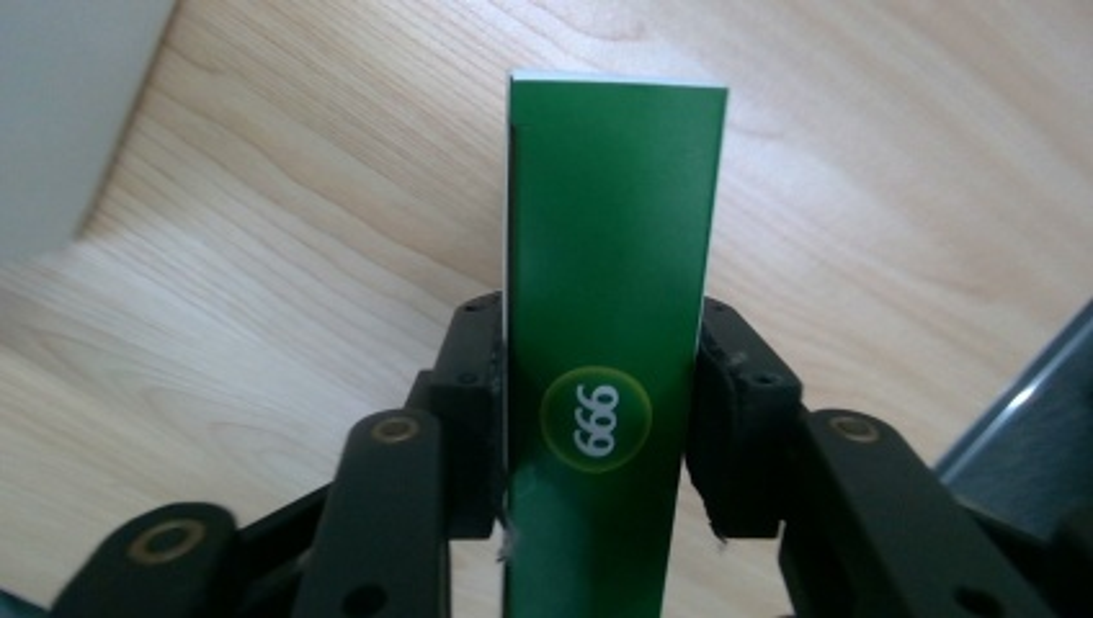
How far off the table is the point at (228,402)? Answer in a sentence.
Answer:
Its height is 0.0 centimetres.
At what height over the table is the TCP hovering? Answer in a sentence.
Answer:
The drop is 10.9 centimetres.
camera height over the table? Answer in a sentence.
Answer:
The camera is at 21.5 centimetres.
